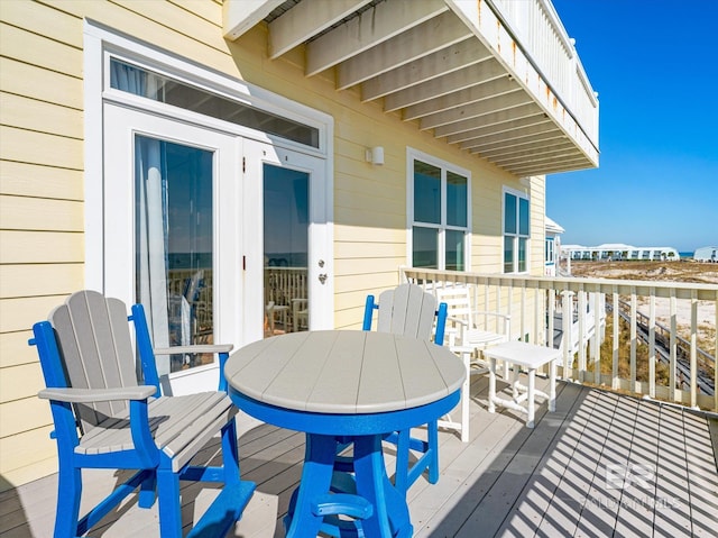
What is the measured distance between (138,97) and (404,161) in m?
2.92

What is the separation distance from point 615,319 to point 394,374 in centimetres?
263

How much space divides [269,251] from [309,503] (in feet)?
6.85

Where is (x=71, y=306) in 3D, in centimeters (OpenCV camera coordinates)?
(-111, 14, 143)

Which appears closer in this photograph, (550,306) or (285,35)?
(285,35)

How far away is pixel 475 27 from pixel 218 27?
1.76 meters

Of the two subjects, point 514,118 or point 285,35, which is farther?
point 514,118

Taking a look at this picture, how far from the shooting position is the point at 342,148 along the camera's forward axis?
12.0 feet

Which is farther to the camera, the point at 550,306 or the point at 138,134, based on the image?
the point at 550,306

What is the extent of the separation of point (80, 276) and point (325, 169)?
211cm

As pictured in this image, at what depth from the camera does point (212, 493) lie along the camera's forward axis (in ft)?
5.84

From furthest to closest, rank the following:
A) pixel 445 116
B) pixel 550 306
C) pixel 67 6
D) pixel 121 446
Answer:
1. pixel 445 116
2. pixel 550 306
3. pixel 67 6
4. pixel 121 446

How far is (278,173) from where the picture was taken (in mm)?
3076

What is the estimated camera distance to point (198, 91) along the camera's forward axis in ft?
8.36

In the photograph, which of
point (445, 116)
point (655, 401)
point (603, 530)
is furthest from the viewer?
point (445, 116)

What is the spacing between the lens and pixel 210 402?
1.65 meters

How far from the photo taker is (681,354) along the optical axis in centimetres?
1132

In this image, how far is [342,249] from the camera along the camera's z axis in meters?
3.65

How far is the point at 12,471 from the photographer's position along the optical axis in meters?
1.87

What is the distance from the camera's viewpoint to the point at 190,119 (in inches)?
97.1

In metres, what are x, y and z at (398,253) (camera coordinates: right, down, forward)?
(0.47, -0.19, 4.41)

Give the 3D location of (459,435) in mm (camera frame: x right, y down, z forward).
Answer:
(659, 1089, 2430)

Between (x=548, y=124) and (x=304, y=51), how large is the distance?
292 centimetres
